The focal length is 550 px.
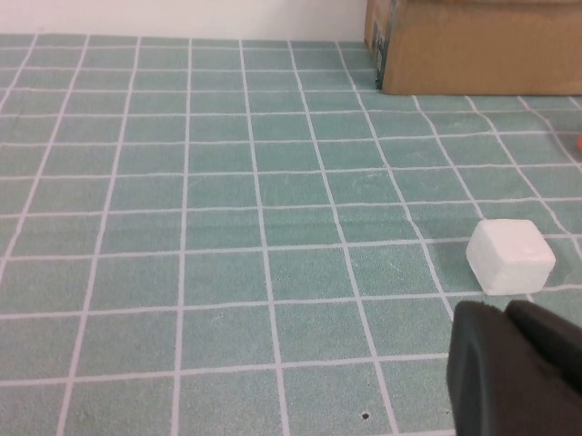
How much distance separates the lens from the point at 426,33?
43.1cm

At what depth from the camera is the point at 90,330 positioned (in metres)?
0.279

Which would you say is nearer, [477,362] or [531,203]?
[477,362]

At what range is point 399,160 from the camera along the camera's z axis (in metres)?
0.397

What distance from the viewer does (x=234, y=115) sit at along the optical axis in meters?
0.437

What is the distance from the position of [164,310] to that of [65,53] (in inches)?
12.83

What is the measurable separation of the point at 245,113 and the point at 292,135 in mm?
48

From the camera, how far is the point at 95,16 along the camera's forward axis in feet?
1.703

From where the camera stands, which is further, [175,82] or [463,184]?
[175,82]

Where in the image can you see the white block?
(510, 256)

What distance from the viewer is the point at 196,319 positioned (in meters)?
0.286

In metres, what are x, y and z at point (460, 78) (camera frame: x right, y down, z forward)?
(0.141, -0.125, 0.456)

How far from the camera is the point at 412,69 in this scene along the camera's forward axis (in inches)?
17.71

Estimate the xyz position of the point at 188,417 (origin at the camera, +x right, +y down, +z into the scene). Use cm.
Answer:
(-4.4, 8.3, 24.6)

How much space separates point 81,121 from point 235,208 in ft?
0.516

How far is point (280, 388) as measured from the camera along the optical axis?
25.8 cm

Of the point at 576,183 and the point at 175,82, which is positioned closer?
the point at 576,183

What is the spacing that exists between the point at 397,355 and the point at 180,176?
7.52 inches
